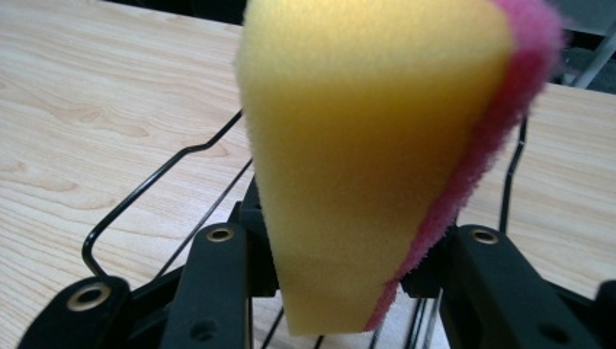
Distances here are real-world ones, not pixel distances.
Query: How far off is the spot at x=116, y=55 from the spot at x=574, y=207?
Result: 39.4 cm
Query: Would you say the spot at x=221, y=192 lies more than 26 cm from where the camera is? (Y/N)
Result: N
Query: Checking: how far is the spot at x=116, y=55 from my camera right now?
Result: 30.9 cm
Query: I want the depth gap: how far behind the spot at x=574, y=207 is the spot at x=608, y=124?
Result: 4.8 cm
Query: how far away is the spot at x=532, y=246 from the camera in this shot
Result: 17.4 cm
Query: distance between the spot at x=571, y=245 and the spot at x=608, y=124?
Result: 12.9 cm
